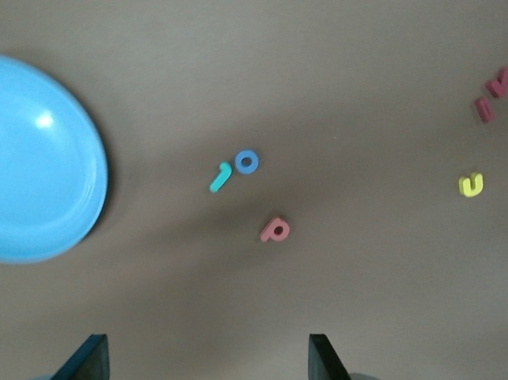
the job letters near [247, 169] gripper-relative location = right: 3 cm / up: 9 cm / forward: 20 cm
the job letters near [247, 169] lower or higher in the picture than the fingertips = higher
